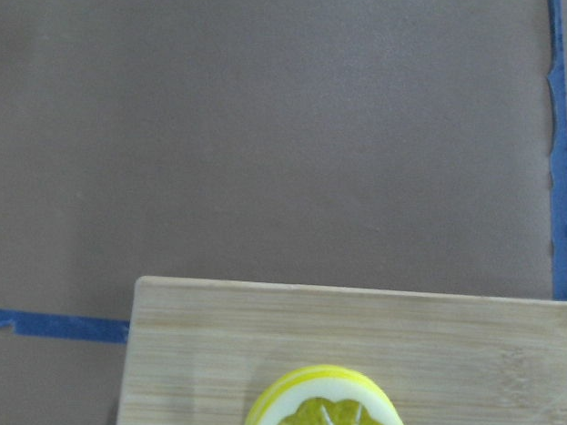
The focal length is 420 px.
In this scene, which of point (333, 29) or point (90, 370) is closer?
point (90, 370)

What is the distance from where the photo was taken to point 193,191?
202 mm

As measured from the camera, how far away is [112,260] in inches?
7.70

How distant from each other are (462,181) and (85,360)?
19.3cm

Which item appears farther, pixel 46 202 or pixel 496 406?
pixel 46 202

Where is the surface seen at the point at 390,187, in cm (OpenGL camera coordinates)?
(5.2, 1.2, -20.3)

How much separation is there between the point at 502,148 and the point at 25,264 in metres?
0.234

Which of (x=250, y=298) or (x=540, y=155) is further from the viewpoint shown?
(x=540, y=155)

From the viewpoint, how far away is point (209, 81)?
213 mm

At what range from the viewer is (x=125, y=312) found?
192 mm

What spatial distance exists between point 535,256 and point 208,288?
151 mm

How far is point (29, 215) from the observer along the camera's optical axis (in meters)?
0.200

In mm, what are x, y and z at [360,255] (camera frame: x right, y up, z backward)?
(36, -20, -196)

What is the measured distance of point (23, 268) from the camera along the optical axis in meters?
0.195

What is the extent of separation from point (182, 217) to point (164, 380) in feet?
0.237

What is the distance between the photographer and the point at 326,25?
0.721 ft

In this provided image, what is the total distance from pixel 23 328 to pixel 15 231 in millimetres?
45

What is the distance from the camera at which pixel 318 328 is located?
17.3 cm

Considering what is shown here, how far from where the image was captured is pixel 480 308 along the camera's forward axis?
17.6cm

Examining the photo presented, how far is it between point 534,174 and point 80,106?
0.227 meters

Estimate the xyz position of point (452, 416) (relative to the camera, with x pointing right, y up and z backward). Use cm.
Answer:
(6.8, -8.2, -16.9)
